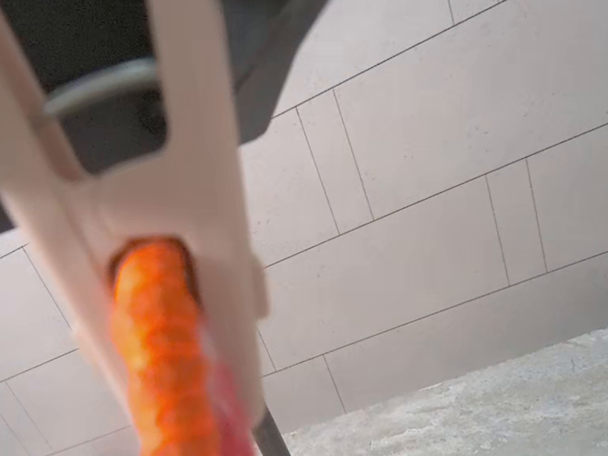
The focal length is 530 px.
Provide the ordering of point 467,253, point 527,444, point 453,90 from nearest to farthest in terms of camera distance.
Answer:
point 527,444 < point 453,90 < point 467,253

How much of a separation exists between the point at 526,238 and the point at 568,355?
118mm

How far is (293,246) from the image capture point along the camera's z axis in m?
0.60

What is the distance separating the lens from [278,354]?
633 mm

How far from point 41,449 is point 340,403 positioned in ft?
1.41

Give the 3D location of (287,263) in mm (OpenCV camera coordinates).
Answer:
(-22, 42, 601)

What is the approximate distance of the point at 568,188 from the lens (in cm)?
58.0

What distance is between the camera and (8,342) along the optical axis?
620 millimetres

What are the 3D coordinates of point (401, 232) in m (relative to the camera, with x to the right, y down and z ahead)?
(0.098, 0.011, 0.592)

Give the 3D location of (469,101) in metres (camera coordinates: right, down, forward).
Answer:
(0.148, -0.103, 0.557)

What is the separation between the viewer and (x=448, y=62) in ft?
1.79

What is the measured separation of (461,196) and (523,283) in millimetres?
117

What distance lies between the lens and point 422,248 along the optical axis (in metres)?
0.60

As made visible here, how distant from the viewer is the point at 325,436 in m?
0.57

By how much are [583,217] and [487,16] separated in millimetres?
207

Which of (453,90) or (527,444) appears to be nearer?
(527,444)

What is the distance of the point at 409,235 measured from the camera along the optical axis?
593 mm

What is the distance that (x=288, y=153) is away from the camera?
1.865 ft

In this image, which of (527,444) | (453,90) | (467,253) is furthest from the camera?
(467,253)

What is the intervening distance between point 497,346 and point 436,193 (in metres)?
0.19

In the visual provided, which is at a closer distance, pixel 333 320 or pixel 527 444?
pixel 527 444

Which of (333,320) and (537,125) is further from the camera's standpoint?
(333,320)

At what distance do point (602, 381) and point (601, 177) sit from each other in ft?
0.60
